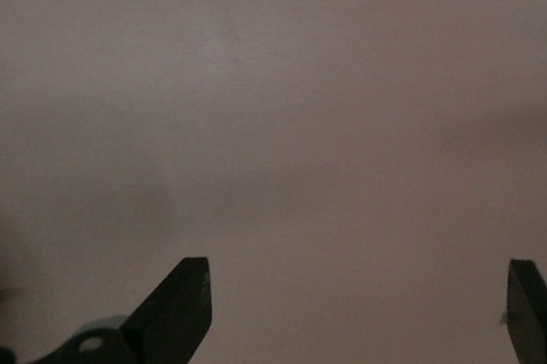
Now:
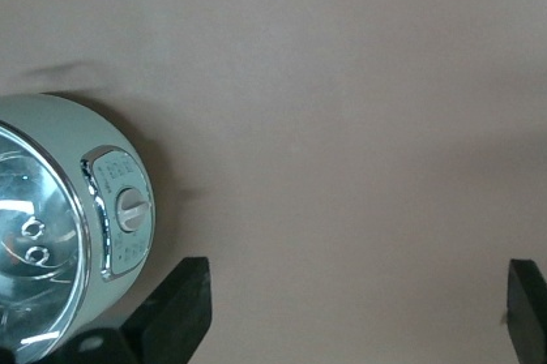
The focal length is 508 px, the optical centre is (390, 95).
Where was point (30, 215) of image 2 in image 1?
out of view
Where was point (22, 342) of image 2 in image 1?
out of view
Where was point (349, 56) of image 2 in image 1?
[176, 140]
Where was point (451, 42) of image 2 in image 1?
[299, 127]
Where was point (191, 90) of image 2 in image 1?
out of view
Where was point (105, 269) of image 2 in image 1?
out of view
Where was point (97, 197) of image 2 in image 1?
out of view
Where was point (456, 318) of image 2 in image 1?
out of view
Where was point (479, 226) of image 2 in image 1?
[338, 349]
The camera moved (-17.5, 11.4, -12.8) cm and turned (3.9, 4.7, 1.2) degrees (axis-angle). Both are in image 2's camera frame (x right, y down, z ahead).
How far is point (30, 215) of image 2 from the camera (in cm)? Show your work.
In image 1: out of view, so can't triangulate
Depth by eye ≈ 44.1 cm
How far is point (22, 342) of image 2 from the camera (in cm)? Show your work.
In image 1: out of view, so can't triangulate
Depth by eye ≈ 44.3 cm
